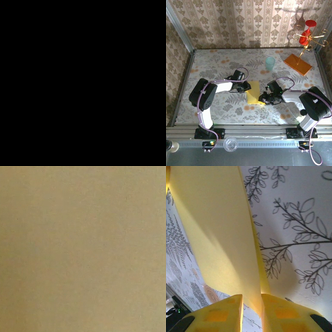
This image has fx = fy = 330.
I'd like the distance from the camera to the sheet located at (x=70, y=271). Use metres. Digits only.
0.090

I'd like the distance from the camera to pixel (x=145, y=218). Use metres. Digits only.
0.108

I'd like the distance from the camera to pixel (x=32, y=192). Use metres. Digits only.
0.078

I'd like the distance from the camera to pixel (x=18, y=329). Use metres. Digits only.
0.081

I'd like the distance from the camera to pixel (x=163, y=252). Use metres. Digits only.
0.119

I'd like the distance from the camera to pixel (x=22, y=310). Use metres. Digits only.
0.081

